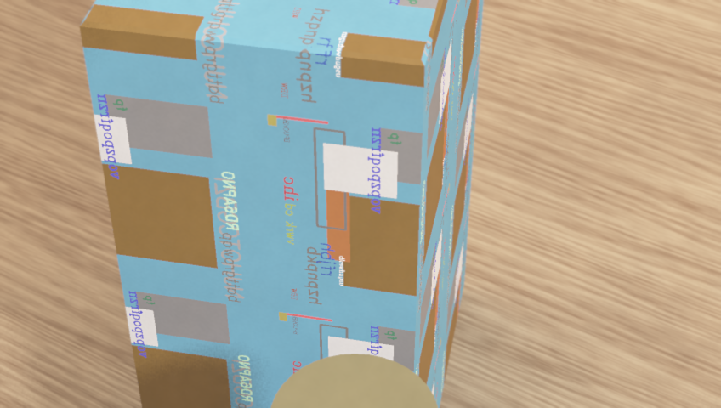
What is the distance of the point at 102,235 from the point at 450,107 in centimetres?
18.1

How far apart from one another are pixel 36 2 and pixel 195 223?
11.72 inches

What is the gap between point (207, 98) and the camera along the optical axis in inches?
10.65

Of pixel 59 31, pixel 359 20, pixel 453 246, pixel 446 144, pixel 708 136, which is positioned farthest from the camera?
pixel 59 31

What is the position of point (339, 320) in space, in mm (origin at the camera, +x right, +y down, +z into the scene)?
(-5, 26, 305)

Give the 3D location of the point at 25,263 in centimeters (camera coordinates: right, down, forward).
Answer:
(-10.8, 1.9, 45.0)

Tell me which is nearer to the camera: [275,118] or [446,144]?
[275,118]

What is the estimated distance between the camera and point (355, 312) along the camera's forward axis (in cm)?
30.2

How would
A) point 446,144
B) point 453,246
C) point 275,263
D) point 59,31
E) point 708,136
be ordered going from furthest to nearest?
point 59,31 > point 708,136 > point 453,246 > point 446,144 > point 275,263

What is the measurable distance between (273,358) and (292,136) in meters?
0.067

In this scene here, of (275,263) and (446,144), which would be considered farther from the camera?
(446,144)

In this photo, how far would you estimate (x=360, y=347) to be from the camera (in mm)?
309

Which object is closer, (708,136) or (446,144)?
(446,144)

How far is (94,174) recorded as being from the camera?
1.583ft

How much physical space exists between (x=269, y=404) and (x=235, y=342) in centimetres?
2.1

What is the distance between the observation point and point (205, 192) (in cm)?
28.7

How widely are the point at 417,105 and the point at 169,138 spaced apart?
0.052 metres

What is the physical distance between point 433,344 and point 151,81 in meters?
0.118

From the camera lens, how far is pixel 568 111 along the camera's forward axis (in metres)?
0.509

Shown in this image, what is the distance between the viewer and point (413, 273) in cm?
29.1

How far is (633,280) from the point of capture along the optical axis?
44.4 cm

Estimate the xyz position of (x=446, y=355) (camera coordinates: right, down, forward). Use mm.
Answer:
(25, 44, 406)

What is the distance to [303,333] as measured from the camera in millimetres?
310
